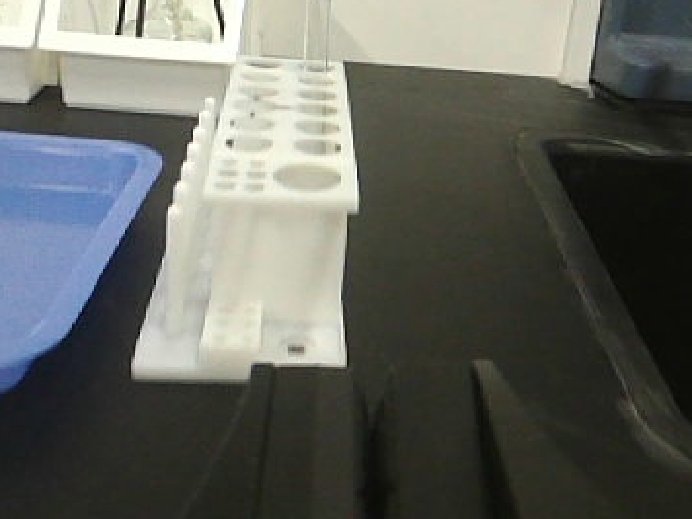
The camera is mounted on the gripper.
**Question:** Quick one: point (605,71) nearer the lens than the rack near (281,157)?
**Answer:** No

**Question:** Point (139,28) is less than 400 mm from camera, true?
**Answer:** No

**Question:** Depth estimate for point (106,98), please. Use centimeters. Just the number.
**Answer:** 78.4

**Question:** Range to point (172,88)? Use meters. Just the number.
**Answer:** 0.777

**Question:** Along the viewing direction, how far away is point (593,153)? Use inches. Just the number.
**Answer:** 31.5

